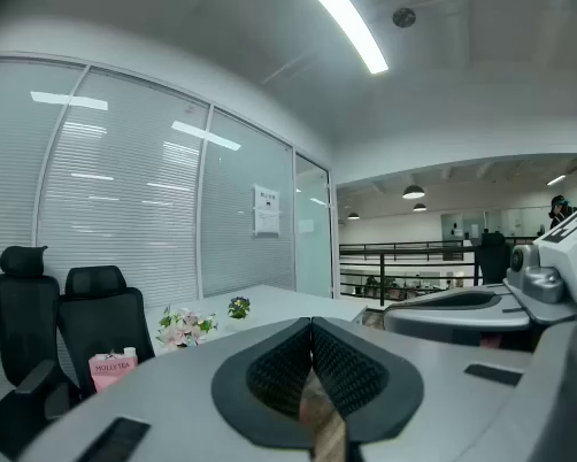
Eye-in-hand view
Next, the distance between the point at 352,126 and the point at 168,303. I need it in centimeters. roughly 350 centimeters
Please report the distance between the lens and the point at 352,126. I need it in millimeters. roughly 2712 millimeters
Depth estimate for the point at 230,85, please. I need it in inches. roughly 58 inches
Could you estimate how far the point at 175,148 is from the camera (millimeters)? roughly 1141 millimeters
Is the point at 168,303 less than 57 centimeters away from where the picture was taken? no
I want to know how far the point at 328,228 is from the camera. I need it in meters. roughly 2.72 meters
